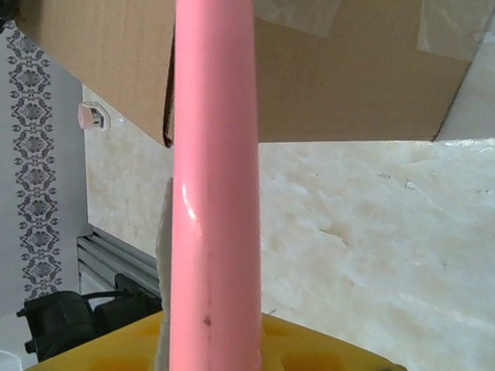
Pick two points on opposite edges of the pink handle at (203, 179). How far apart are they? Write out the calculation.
Physical size ≈ 1.1 cm
Endpoints: (175, 179), (257, 179)
Apparent size = 257 - 175 = 82 px
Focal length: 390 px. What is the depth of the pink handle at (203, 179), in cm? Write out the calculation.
Distance = focal length × physical size / apparent size = 390 × 1.1 / 82 = 5.2 cm
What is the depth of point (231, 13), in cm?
5.5
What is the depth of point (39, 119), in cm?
72.2
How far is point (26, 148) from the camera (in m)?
0.712
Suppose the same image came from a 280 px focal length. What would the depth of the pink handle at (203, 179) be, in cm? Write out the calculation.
Distance = focal length × physical size / apparent size = 280 × 1.1 / 82 = 3.8 cm
